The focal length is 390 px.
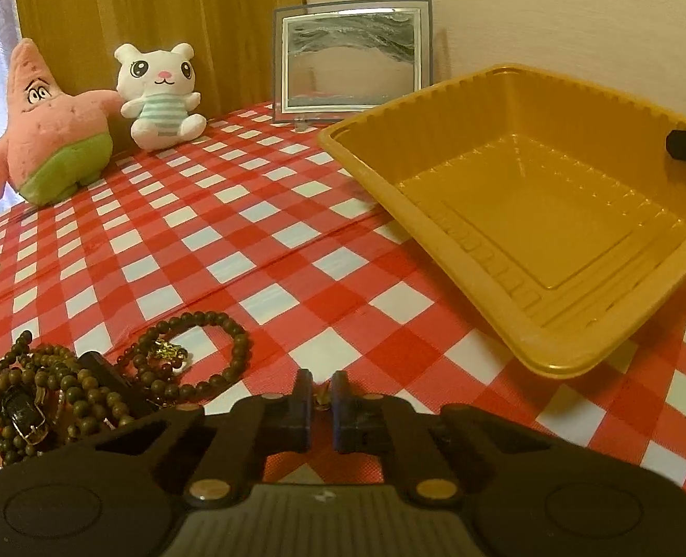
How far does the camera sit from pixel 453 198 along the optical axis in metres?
0.278

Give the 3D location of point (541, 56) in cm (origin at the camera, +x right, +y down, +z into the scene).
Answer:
(22.7, -24.9, 34.1)

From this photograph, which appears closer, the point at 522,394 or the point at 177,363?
the point at 522,394

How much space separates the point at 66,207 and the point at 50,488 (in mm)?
464

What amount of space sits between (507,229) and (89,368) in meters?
0.259

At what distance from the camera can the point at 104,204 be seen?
0.369 metres

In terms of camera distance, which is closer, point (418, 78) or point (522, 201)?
point (522, 201)

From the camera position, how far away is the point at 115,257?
0.905ft

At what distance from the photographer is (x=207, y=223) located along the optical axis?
11.91 inches

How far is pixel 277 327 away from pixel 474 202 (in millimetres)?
168

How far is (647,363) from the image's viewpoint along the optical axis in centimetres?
15.2

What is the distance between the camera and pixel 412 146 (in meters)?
0.298

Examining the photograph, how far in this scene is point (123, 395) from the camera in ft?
0.476

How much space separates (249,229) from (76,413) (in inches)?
7.59

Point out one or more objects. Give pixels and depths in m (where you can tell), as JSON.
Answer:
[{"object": "bead bracelet", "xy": [230, 329]}, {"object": "pink star plush", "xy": [49, 127], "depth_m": 0.345}, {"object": "white plush animal", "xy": [160, 96], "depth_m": 0.446}, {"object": "small silver earring", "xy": [320, 401]}, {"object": "yellow plastic tray", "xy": [438, 93], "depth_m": 0.282}]

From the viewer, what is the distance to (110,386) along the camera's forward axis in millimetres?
147

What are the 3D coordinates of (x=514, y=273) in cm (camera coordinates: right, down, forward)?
(10.1, -0.3, 21.2)

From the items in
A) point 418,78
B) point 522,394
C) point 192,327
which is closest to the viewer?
point 522,394
